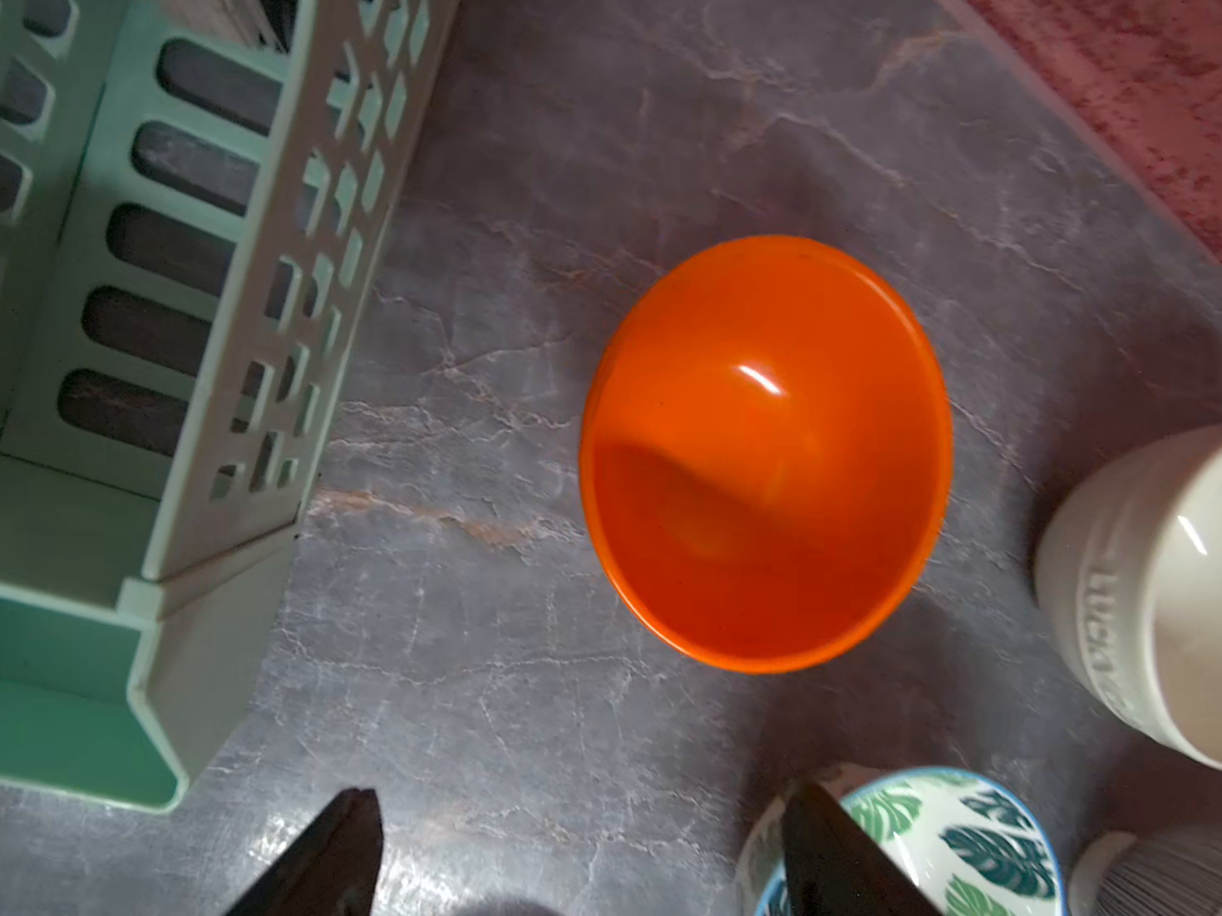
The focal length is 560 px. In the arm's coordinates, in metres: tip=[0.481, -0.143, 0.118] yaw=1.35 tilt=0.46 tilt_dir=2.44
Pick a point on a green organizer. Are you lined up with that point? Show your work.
Green organizer: at (39, 576)
Spot straight below the gripper: (512, 625)
Gap right in the picture ≈ -0.090 m
Gap up in the picture ≈ 0.037 m
Picture right, in the arm's axes = (cos(yaw), sin(yaw)) = (cos(1.35), sin(1.35)) = (0.219, 0.976)
Picture up, in the arm's axes = (-sin(yaw), cos(yaw)) = (-0.976, 0.219)
Move = gap right × picture right + gap up × picture up = -0.090 × (0.219, 0.976) + 0.037 × (-0.976, 0.219) = (-0.056, -0.080) m
New position = tip + move = (0.481, -0.143) + (-0.056, -0.080) = (0.425, -0.223) m
Distance to move = √((-0.056)² + (-0.080)²) = 0.098 m
Lined up (within 0.02 m)? 0.098 ≥ 0.02, so no
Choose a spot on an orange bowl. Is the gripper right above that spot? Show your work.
Orange bowl: at (765, 445)
Spot straight below the gripper: (512, 625)
Gap right in the picture ≈ 0.087 m
Gap up in the picture ≈ 0.060 m
Picture right, in the arm's axes = (cos(yaw), sin(yaw)) = (cos(1.35), sin(1.35)) = (0.219, 0.976)
Picture up, in the arm's axes = (-sin(yaw), cos(yaw)) = (-0.976, 0.219)
Move = gap right × picture right + gap up × picture up = 0.087 × (0.219, 0.976) + 0.060 × (-0.976, 0.219) = (-0.040, 0.098) m
New position = tip + move = (0.481, -0.143) + (-0.040, 0.098) = (0.441, -0.045) m
Distance to move = √((-0.040)² + 0.098²) = 0.106 m
Lined up (within 0.02 m)? 0.106 ≥ 0.02, so no
